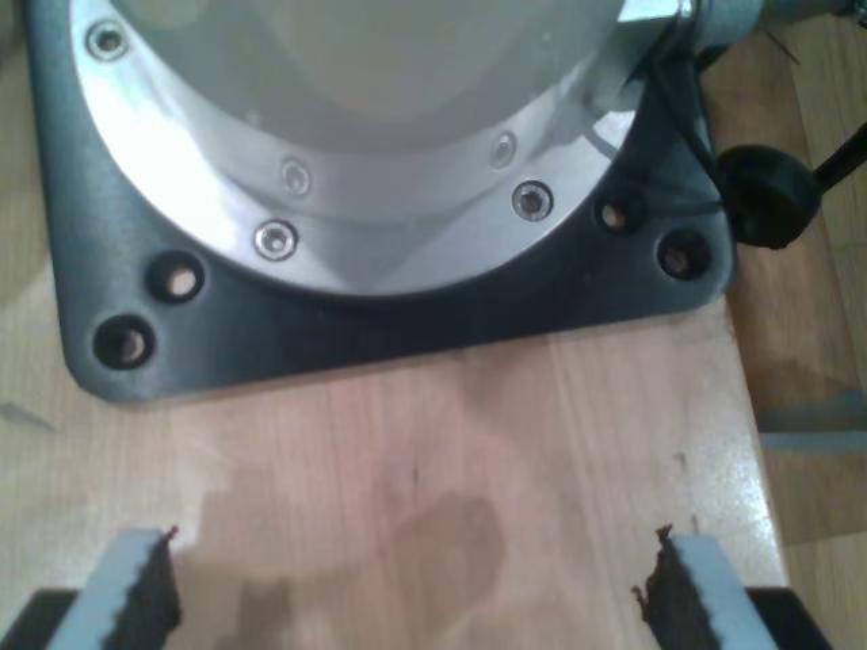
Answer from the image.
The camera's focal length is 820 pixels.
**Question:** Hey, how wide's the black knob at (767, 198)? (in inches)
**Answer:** Probably around 0.9 inches.

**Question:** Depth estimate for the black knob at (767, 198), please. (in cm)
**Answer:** Estimated at 19.1 centimetres.

